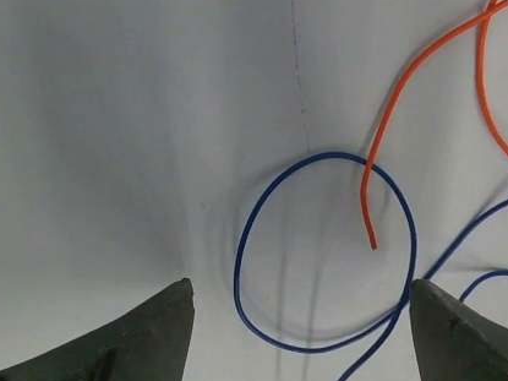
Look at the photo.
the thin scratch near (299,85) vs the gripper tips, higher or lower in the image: higher
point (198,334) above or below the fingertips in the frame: below
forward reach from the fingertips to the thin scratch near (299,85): 0.037 metres
